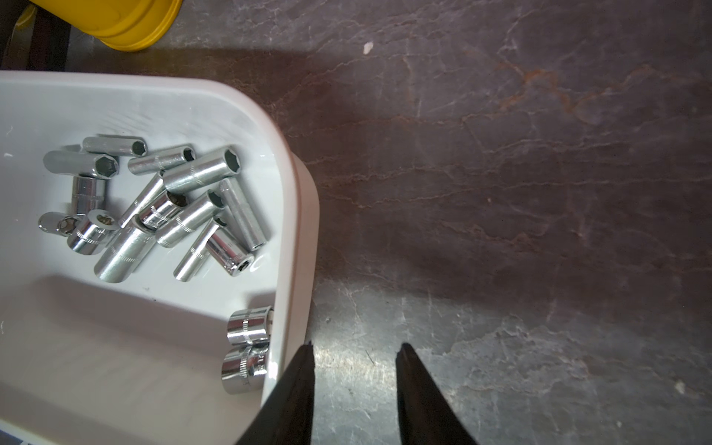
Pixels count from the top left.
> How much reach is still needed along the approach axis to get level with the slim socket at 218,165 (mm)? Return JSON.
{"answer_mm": 97}
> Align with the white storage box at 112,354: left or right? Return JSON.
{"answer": "left"}
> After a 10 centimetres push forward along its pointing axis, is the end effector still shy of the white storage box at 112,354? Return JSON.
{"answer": false}
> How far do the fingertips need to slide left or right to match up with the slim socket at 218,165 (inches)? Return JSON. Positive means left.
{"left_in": 3.4}
